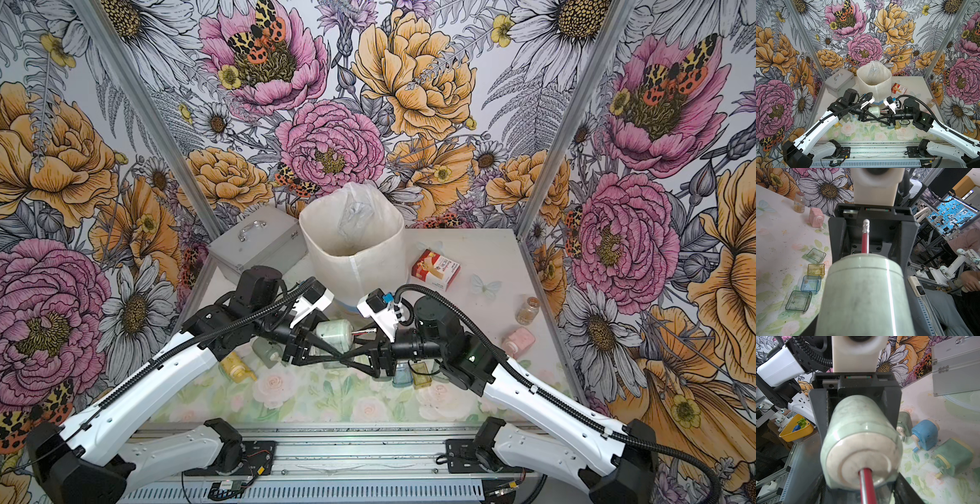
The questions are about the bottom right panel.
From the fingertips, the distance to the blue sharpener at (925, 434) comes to 299 mm.
